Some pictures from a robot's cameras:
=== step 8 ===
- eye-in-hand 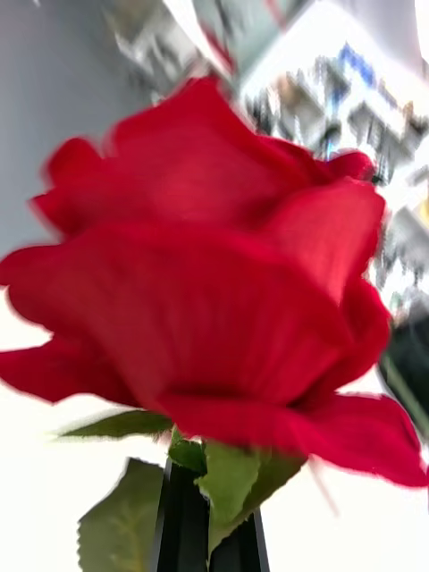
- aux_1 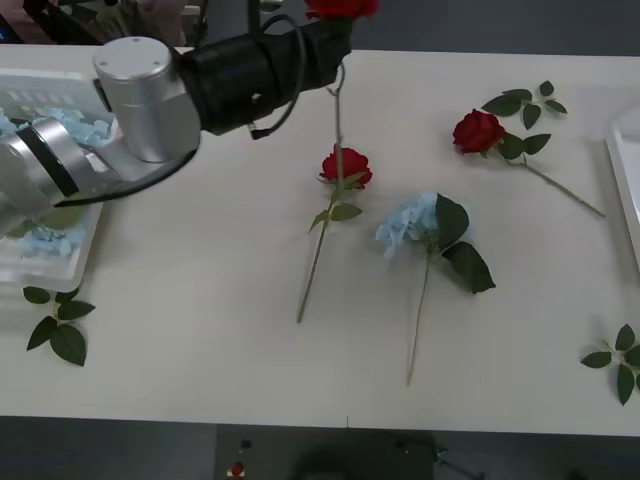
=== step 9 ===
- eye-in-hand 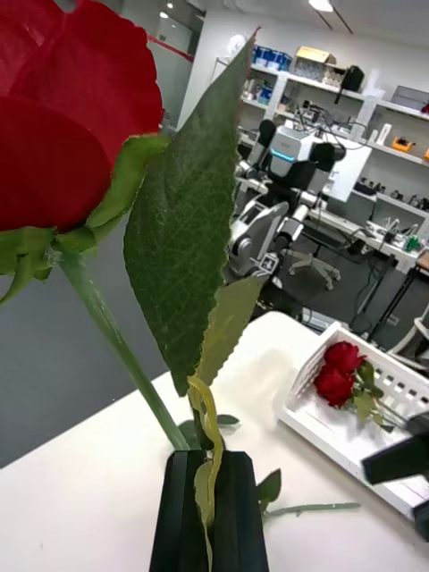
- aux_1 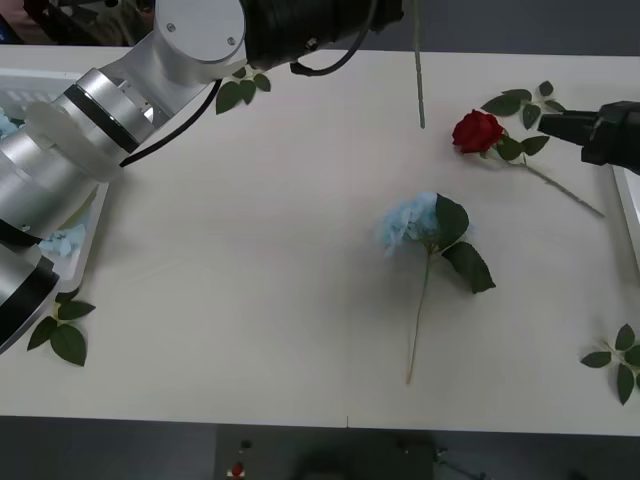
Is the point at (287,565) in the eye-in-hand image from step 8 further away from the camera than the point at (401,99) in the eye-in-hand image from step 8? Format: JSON {"answer": false}
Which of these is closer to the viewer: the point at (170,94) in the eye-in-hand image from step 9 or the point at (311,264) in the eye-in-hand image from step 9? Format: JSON {"answer": "point at (311,264) in the eye-in-hand image from step 9"}
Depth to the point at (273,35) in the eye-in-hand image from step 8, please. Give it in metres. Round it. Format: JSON {"answer_m": 5.3}
